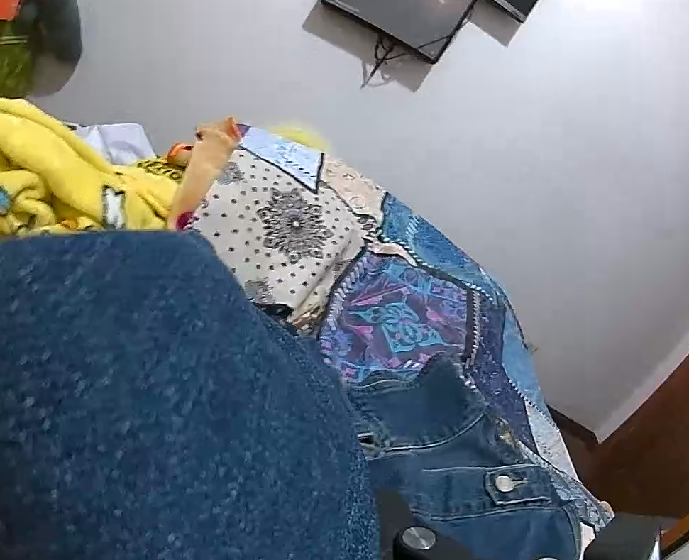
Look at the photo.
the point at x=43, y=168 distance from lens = 29 centimetres
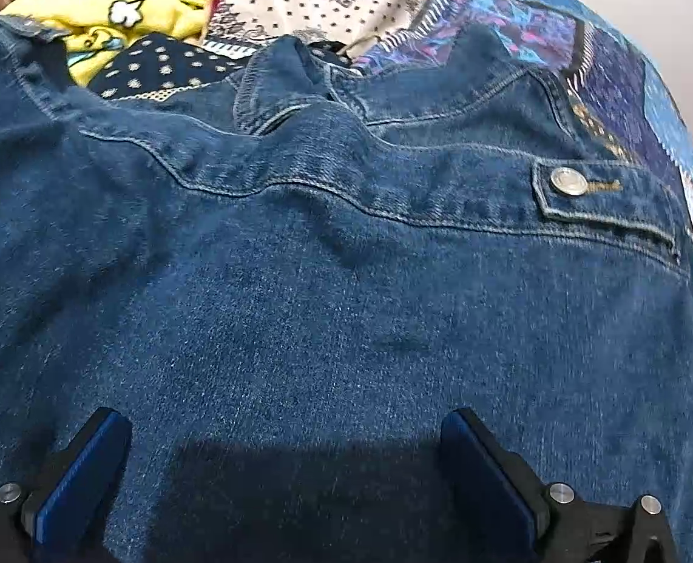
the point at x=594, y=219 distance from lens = 13 centimetres
